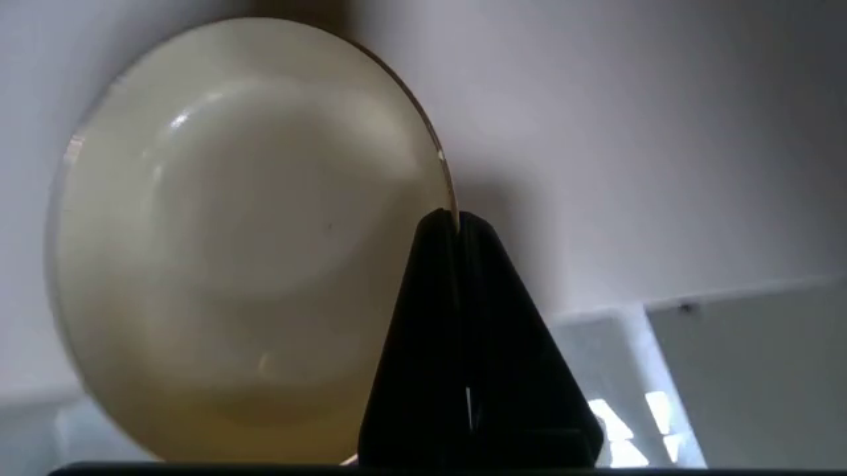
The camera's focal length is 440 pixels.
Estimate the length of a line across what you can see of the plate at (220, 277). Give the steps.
True size: about 15.4 cm
Opposite edges: (149, 448), (323, 30)
Apparent size = sqrt((323 - 149)^2 + (448 - 30)^2) = 453 px
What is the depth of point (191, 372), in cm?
17.1
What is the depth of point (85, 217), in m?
0.167
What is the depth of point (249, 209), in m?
0.176
